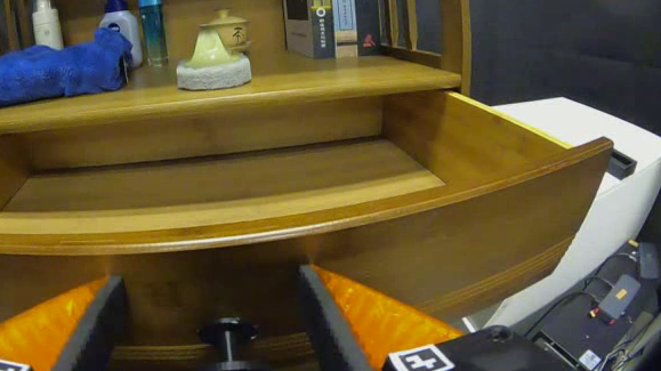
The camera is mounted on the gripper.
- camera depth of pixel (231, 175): 42.6cm
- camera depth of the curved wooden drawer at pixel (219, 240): 13.8cm
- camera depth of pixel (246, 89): 32.8cm
